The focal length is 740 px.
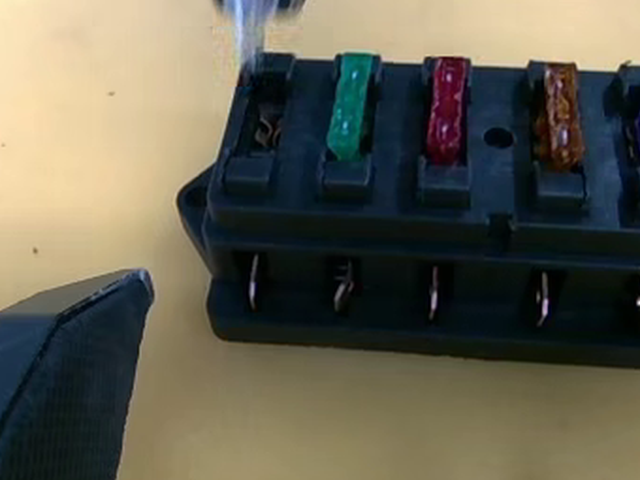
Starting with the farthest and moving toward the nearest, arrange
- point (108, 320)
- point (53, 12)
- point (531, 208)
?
point (53, 12)
point (531, 208)
point (108, 320)

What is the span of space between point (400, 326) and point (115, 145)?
7.7 centimetres

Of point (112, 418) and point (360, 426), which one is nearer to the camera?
point (112, 418)

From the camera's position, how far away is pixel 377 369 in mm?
127

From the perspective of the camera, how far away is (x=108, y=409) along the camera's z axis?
0.085 m

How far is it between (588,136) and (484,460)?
0.182ft

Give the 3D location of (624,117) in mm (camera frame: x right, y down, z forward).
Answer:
(51, -21, 124)

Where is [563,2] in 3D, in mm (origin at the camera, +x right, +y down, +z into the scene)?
(59, -58, 178)

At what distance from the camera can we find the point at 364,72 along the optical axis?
4.95 inches

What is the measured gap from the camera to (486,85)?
129 millimetres

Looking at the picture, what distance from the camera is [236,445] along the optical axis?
4.68 inches

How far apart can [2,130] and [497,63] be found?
11.3cm

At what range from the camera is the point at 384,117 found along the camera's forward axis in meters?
0.126

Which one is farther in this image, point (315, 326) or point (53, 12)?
point (53, 12)

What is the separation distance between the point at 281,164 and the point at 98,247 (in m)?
0.047

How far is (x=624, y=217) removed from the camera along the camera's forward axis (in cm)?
11.1

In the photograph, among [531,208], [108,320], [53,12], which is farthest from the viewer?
[53,12]

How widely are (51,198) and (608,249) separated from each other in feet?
0.354

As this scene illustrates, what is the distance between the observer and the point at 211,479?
0.115 metres

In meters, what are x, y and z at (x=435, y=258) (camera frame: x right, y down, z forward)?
(0.018, 0.003, 0.116)

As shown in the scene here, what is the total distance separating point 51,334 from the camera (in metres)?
0.072

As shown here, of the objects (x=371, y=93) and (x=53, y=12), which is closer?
(x=371, y=93)

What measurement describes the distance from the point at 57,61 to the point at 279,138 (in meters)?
0.084
